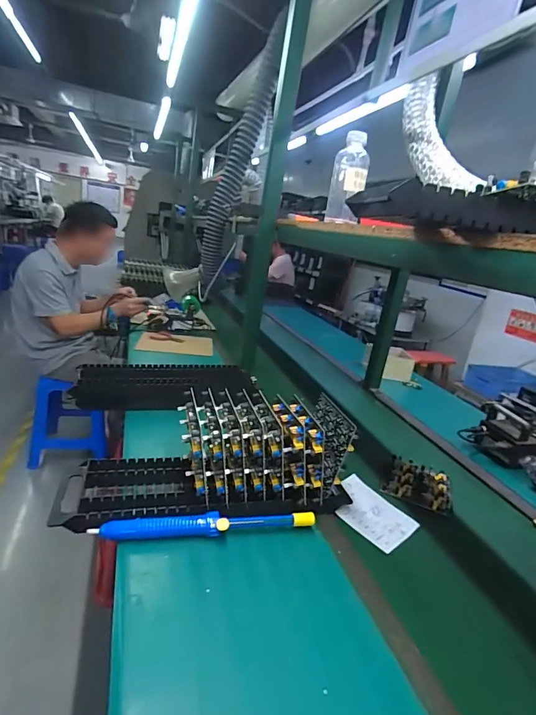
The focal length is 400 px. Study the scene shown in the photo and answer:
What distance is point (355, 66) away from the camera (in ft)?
5.512

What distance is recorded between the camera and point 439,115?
104.9 centimetres

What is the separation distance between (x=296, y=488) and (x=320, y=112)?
206.6 centimetres

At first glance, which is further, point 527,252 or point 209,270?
point 209,270

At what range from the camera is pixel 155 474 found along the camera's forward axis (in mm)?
672

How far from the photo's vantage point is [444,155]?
0.932 metres

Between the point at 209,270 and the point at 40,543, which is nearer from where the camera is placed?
the point at 40,543

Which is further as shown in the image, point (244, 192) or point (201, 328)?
point (244, 192)

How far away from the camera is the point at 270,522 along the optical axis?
1.992 ft

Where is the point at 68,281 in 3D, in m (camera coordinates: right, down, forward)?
(-0.839, -0.321, 1.678)

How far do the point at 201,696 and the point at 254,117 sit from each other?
167.9 cm

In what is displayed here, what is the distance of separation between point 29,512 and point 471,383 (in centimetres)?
229.0

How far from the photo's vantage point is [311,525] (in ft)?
2.000

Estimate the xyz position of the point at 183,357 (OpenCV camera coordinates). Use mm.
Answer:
(-280, -1, 1322)

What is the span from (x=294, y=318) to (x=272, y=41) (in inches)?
48.11

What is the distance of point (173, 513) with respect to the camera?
584mm

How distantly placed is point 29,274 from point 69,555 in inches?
40.28

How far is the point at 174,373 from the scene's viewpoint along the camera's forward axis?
39.34 inches

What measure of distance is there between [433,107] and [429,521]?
38.48 inches

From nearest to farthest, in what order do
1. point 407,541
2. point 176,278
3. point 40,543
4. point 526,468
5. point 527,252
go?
point 527,252
point 407,541
point 526,468
point 40,543
point 176,278

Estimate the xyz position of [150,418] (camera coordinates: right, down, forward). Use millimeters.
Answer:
(-268, 140, 909)

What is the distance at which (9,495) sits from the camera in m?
1.638

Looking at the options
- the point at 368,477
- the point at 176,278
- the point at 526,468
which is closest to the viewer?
the point at 368,477
